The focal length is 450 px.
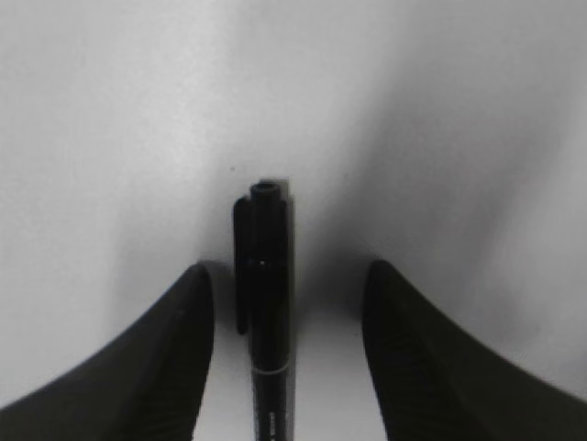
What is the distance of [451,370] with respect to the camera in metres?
0.072

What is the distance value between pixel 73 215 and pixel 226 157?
40mm

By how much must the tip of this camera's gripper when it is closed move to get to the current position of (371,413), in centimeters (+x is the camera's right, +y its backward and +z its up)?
(2.2, -0.6, -3.4)

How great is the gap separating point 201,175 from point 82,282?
0.143 feet

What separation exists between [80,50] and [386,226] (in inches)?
3.04

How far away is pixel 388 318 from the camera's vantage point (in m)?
0.098

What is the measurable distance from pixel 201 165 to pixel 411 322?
2.22 inches

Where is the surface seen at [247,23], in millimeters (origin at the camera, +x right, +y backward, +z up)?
(-10, -92, 36)

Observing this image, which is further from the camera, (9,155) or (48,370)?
(48,370)

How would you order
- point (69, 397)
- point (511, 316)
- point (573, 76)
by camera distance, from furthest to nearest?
point (511, 316) → point (573, 76) → point (69, 397)

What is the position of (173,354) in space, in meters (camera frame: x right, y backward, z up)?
(-0.023, -0.085, -0.028)

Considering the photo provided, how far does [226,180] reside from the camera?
10.4 centimetres

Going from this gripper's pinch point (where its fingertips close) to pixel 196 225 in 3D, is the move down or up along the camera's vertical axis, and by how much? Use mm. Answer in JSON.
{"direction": "up", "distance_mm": 20}

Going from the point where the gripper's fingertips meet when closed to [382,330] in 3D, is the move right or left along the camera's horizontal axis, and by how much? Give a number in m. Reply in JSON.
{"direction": "right", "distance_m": 0.021}

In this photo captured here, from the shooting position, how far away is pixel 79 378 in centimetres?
7.1

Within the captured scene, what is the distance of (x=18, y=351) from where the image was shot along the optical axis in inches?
4.88

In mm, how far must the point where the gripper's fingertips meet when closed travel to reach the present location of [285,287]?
15

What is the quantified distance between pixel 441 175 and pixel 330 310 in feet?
0.144

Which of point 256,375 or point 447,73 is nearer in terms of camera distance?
point 447,73

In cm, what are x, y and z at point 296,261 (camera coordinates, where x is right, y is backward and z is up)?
(0.0, -11.1, -1.4)

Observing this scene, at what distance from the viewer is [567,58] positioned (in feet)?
0.301

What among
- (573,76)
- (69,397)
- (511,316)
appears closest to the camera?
(69,397)

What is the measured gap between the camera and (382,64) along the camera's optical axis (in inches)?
3.68

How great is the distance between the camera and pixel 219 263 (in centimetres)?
11.2

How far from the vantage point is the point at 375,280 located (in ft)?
0.356

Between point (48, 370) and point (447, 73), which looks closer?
point (447, 73)
